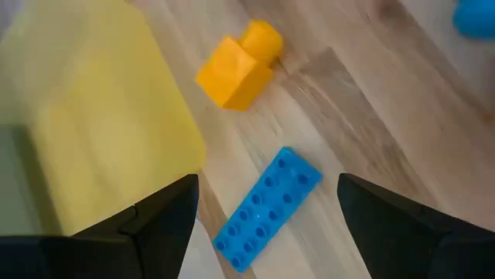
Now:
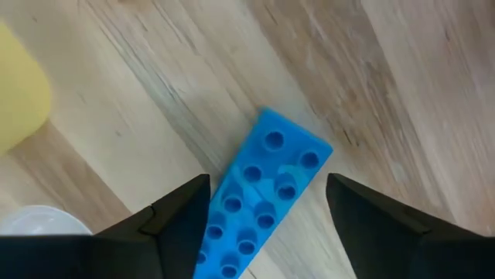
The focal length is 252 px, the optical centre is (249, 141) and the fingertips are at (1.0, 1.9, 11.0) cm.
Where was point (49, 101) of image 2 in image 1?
[204, 158]
